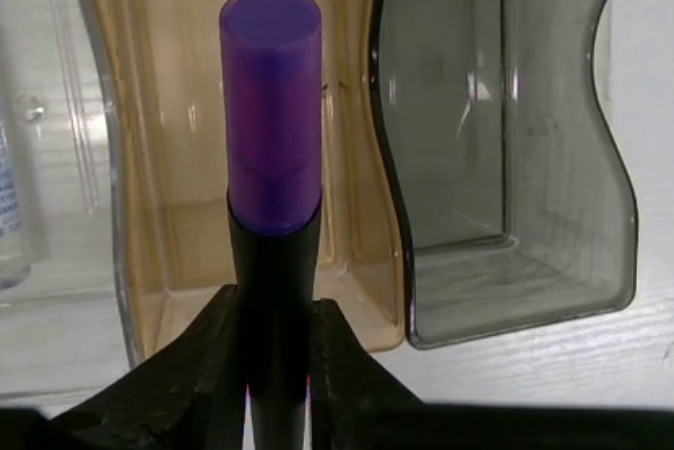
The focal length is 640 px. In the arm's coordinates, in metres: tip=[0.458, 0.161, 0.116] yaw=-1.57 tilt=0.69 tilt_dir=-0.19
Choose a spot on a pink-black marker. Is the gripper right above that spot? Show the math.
Pink-black marker: at (270, 38)
Going straight down, the gripper lands at: (279, 306)
Offset right in the image ≈ -0.007 m
Offset up in the image ≈ 0.055 m
Image right, in the arm's axes = (cos(yaw), sin(yaw)) = (cos(-1.57), sin(-1.57)) = (0.001, -1.000)
Image up, in the arm's axes = (-sin(yaw), cos(yaw)) = (1.000, 0.001)
Move = offset right · image right + offset up · image up = -0.007 · (0.001, -1.000) + 0.055 · (1.000, 0.001) = (0.055, 0.007) m
New position = tip + move = (0.458, 0.161) + (0.055, 0.007) = (0.513, 0.168) m
Distance to move = √(0.055² + 0.007²) = 0.055 m
Lined up (within 0.02 m)? 0.055 ≥ 0.02, so no
